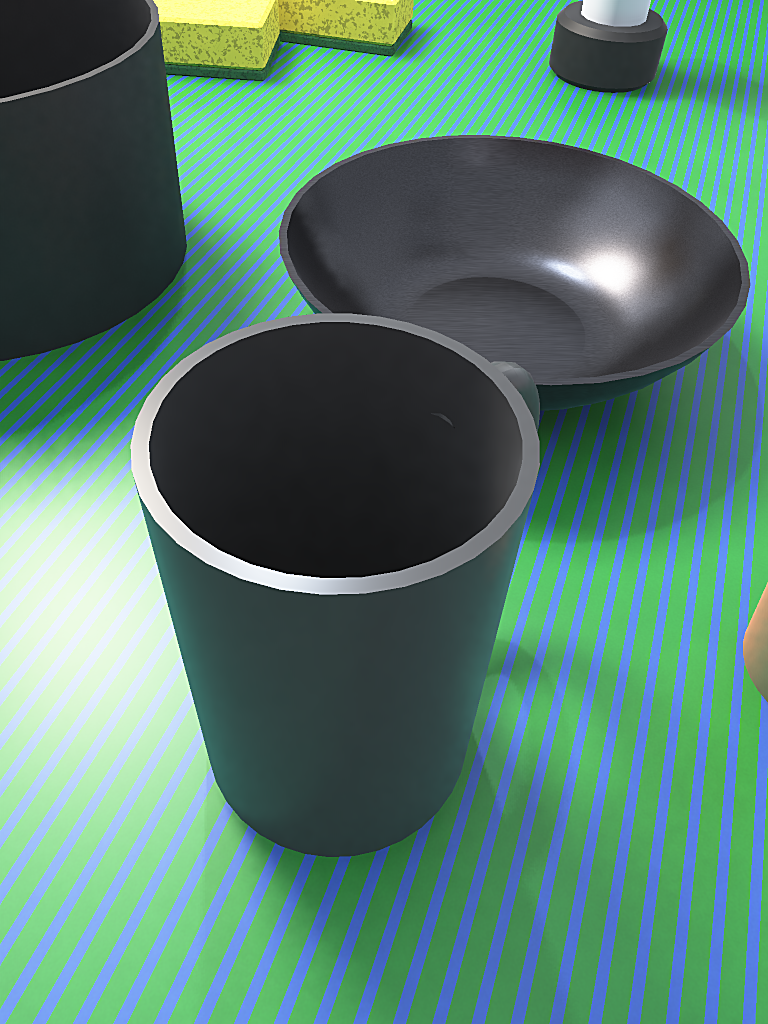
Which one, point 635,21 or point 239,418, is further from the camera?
point 635,21

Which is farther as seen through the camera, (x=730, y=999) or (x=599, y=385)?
(x=599, y=385)

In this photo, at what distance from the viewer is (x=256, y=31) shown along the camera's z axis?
49.4 centimetres

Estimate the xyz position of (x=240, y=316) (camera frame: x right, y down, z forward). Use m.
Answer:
(-0.061, -0.083, 0.348)

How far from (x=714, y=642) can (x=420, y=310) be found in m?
0.182

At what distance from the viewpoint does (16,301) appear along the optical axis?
1.005 feet

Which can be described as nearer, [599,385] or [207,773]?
[207,773]

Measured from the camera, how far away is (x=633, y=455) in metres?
0.300

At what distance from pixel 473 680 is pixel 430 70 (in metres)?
0.496

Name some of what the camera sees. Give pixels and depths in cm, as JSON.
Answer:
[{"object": "mug", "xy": [336, 494], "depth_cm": 20.2}]

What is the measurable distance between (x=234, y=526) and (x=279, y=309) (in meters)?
0.184

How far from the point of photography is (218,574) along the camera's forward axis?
0.123 m

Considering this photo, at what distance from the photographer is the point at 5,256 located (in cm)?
29.2

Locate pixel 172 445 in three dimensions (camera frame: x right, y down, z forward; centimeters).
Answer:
(-4.0, -1.3, 15.5)

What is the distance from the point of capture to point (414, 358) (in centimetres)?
16.7

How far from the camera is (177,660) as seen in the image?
9.27 inches

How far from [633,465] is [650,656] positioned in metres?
0.081

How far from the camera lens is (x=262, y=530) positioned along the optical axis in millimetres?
202
